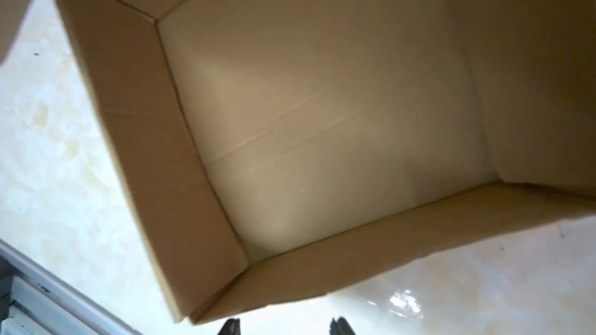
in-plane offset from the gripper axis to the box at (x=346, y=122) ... 1.3 in right, 2.4 in up
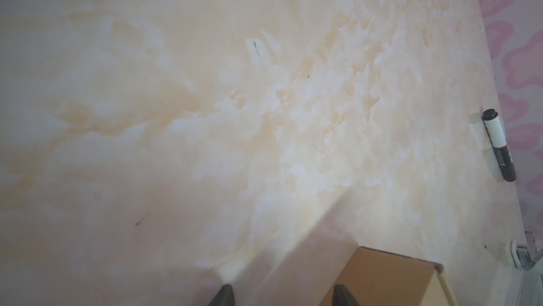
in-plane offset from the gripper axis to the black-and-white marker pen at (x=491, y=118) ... 12.7 in right, 1.1 in up
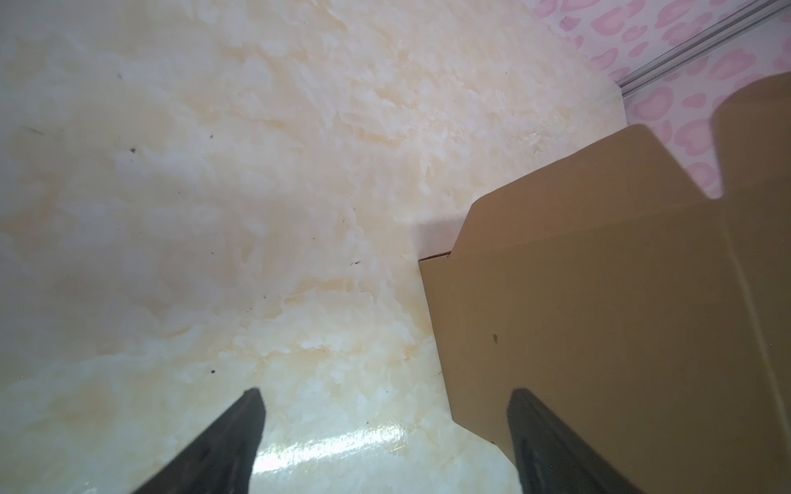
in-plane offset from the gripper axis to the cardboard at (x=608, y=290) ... 4.4 in right, 0.3 in up
